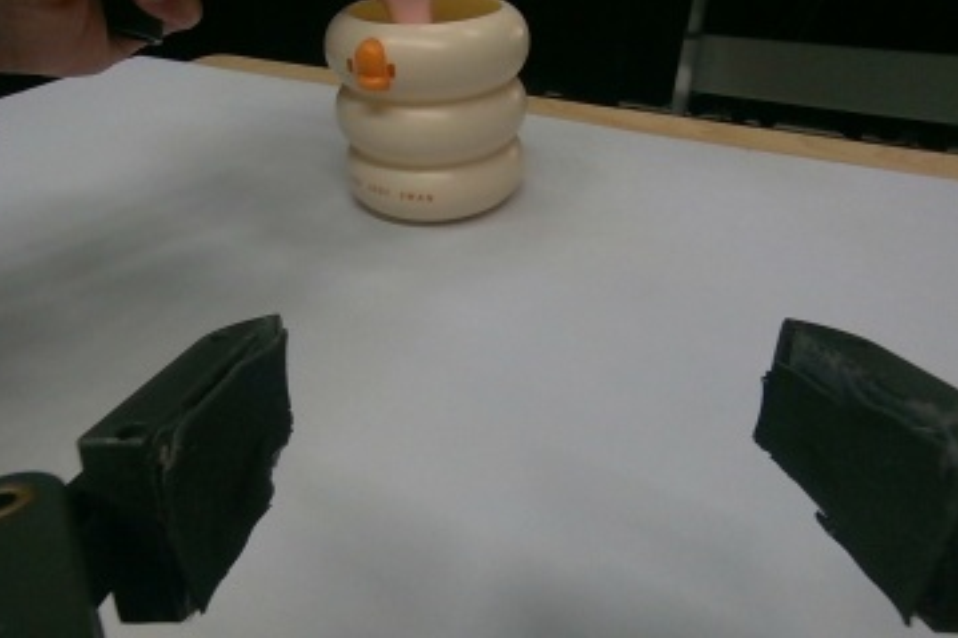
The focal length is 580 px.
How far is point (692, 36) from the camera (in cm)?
150.7
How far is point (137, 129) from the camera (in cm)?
43.9
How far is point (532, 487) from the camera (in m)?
0.18
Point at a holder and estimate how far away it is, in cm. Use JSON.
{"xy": [436, 118], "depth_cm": 27.6}
